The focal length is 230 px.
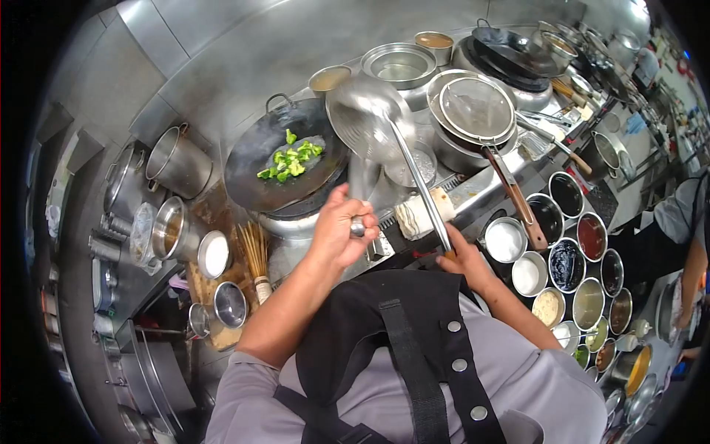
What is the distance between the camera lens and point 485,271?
1.246ft

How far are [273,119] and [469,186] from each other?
0.71 m

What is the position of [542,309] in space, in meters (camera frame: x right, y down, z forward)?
(0.465, 0.256, 0.475)

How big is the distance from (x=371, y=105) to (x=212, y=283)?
781 millimetres

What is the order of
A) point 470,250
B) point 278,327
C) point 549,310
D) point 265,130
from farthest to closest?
point 265,130
point 549,310
point 470,250
point 278,327

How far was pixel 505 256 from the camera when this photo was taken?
52.7 centimetres

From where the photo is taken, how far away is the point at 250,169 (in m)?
0.64

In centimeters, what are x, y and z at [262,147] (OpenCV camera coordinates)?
(-38.4, -24.0, 67.9)

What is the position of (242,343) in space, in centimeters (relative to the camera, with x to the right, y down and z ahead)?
(-21.2, 19.9, 27.7)

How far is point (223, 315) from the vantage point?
56.9 centimetres

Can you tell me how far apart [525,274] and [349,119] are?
62.4 cm

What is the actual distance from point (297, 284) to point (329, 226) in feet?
0.32

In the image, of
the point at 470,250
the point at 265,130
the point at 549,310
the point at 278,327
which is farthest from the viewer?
the point at 265,130

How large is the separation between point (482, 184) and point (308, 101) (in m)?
0.66

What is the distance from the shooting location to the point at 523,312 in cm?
33.2

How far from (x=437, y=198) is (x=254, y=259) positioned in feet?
1.88

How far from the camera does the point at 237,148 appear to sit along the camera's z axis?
62.8 centimetres

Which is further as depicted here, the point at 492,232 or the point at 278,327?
the point at 492,232

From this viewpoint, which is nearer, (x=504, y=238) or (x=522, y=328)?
(x=522, y=328)

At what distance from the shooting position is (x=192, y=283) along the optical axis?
655 mm

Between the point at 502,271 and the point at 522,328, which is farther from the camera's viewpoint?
the point at 502,271

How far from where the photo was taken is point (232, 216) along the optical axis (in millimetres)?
727

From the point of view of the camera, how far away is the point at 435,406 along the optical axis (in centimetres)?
11.6
